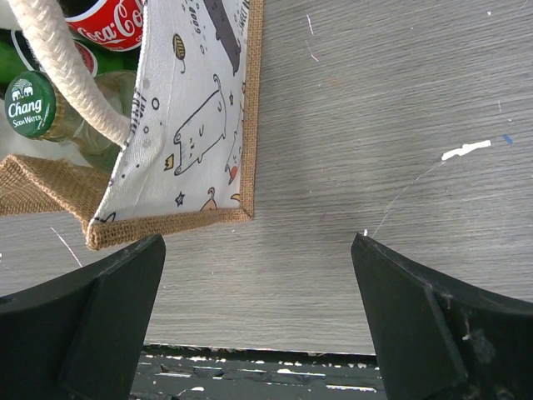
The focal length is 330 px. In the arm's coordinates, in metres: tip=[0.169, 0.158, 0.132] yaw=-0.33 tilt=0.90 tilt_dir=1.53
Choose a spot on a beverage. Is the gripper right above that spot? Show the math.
Beverage: pixel (39, 114)
Going straight down, the gripper lands at: (312, 221)
Gap right in the picture ~ -0.076 m
Gap up in the picture ~ 0.055 m
Picture right, in the arm's axes = (cos(yaw), sin(yaw)) = (cos(-0.33), sin(-0.33)) = (0.946, -0.324)
Picture up, in the arm's axes = (-sin(yaw), cos(yaw)) = (0.324, 0.946)
Move = gap right * picture right + gap up * picture up = -0.076 * (0.946, -0.324) + 0.055 * (0.324, 0.946) = (-0.054, 0.077) m
Target = tip + move = (0.169, 0.158) + (-0.054, 0.077) = (0.115, 0.235) m
Length of the move = sqrt((-0.054)**2 + 0.077**2) = 0.094 m
Lined up (within 0.02 m)? 0.094 >= 0.02, so no
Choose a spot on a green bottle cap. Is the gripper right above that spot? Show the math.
Green bottle cap: pixel (30, 96)
Going straight down, the gripper lands at: (312, 221)
Gap right in the picture ~ -0.080 m
Gap up in the picture ~ 0.063 m
Picture right, in the arm's axes = (cos(yaw), sin(yaw)) = (cos(-0.33), sin(-0.33)) = (0.946, -0.324)
Picture up, in the arm's axes = (-sin(yaw), cos(yaw)) = (0.324, 0.946)
Move = gap right * picture right + gap up * picture up = -0.080 * (0.946, -0.324) + 0.063 * (0.324, 0.946) = (-0.055, 0.086) m
Target = tip + move = (0.169, 0.158) + (-0.055, 0.086) = (0.114, 0.244) m
Length of the move = sqrt((-0.055)**2 + 0.086**2) = 0.102 m
Lined up (within 0.02 m)? 0.102 >= 0.02, so no
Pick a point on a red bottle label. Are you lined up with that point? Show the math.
Red bottle label: pixel (112, 24)
Going straight down, the gripper lands at: (312, 221)
Gap right in the picture ~ -0.071 m
Gap up in the picture ~ 0.107 m
Picture right, in the arm's axes = (cos(yaw), sin(yaw)) = (cos(-0.33), sin(-0.33)) = (0.946, -0.324)
Picture up, in the arm's axes = (-sin(yaw), cos(yaw)) = (0.324, 0.946)
Move = gap right * picture right + gap up * picture up = -0.071 * (0.946, -0.324) + 0.107 * (0.324, 0.946) = (-0.032, 0.124) m
Target = tip + move = (0.169, 0.158) + (-0.032, 0.124) = (0.137, 0.282) m
Length of the move = sqrt((-0.032)**2 + 0.124**2) = 0.128 m
Lined up (within 0.02 m)? 0.128 >= 0.02, so no
